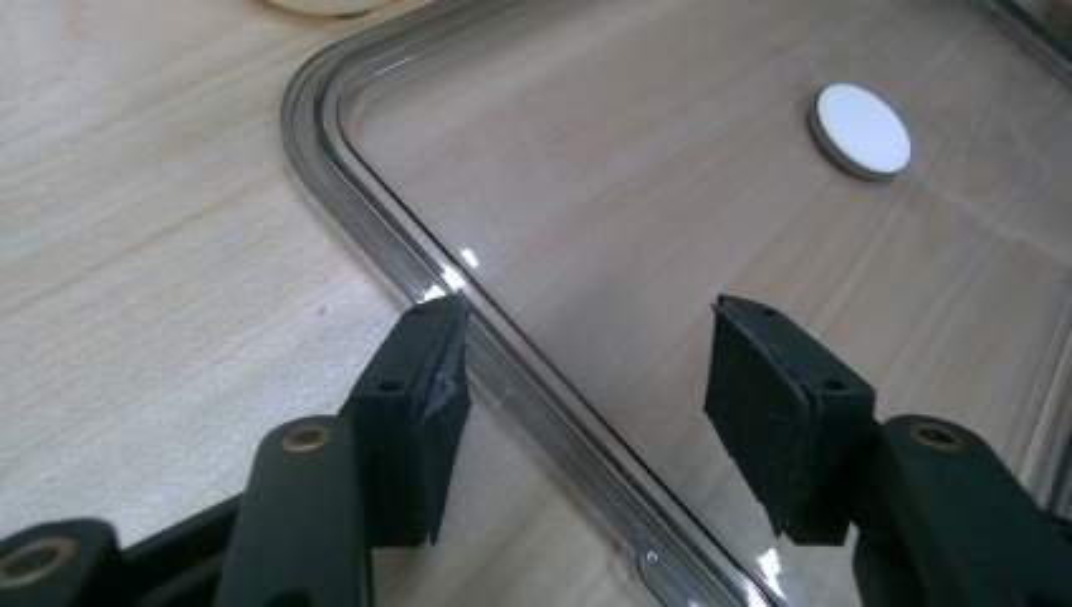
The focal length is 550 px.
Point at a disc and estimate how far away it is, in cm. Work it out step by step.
Pixel: (863, 127)
Edges: (817, 92), (898, 172)
Apparent size = sqrt((898 - 817)^2 + (172 - 92)^2) = 114 px
Real size: about 3.7 cm
Depth = focal length * real size / apparent size = 550 * 3.7 / 114 = 17.9 cm
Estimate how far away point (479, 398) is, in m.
0.113
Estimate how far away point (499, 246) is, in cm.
12.9
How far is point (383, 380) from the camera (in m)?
0.072
